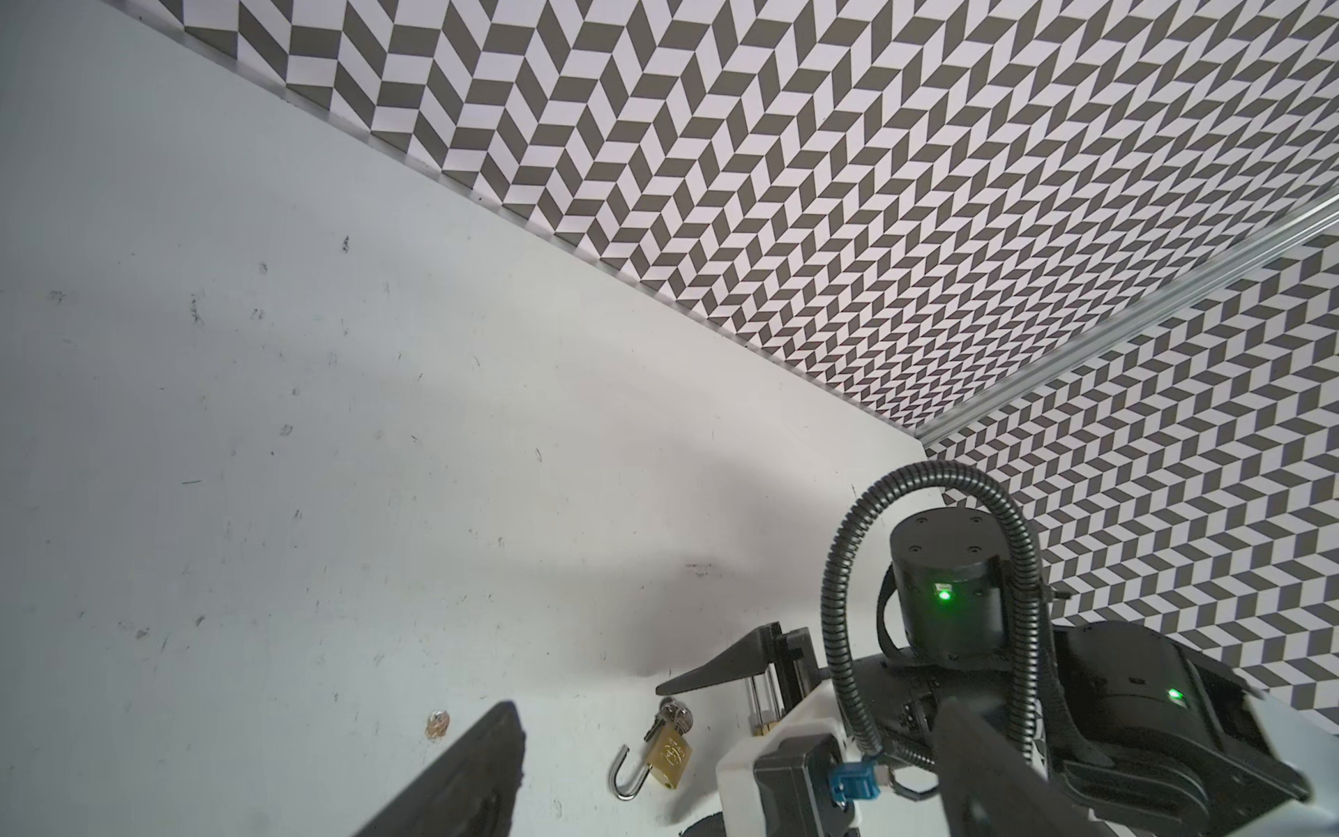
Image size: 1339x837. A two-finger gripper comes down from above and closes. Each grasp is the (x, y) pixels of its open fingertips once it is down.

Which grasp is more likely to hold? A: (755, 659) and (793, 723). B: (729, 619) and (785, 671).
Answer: B

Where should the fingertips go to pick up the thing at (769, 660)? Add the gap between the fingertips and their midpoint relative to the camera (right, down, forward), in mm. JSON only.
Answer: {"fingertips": [[734, 621], [773, 684]], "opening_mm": 41, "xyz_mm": [18, 108, 279]}

